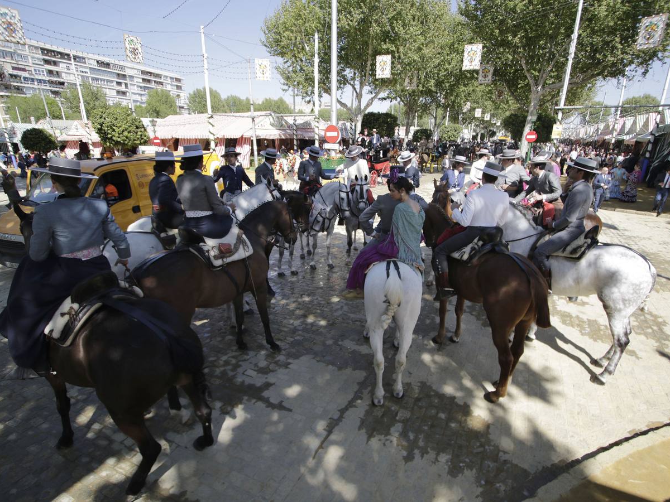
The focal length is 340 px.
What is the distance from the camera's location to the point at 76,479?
3279 mm

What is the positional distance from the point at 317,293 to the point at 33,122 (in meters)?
64.7

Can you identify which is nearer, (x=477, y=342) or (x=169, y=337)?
(x=169, y=337)

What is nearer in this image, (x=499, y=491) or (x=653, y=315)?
(x=499, y=491)

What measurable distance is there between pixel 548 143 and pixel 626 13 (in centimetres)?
1947

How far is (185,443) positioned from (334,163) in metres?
17.3

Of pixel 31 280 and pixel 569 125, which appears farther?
pixel 569 125

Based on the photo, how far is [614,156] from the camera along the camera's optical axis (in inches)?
1079

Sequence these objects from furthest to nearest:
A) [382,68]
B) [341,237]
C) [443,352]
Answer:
[382,68] → [341,237] → [443,352]

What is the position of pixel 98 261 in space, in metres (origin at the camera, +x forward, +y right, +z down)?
(3.33, -2.29, 0.10)

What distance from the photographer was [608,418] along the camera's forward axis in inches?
159

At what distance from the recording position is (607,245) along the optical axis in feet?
15.8

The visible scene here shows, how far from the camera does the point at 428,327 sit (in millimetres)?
5985

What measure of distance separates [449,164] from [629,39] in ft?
74.9

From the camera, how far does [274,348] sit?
17.0 ft

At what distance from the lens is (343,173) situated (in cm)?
860

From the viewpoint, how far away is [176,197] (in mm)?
5448

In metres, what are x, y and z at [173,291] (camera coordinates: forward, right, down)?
(4.05, -1.90, 0.48)

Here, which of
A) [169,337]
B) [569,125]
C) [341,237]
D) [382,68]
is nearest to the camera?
[169,337]

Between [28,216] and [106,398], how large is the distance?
2253 mm

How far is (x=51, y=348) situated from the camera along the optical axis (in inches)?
123

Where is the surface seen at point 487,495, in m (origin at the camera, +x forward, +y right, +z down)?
(3.11, 1.39, 2.23)

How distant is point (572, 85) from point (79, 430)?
34155 millimetres
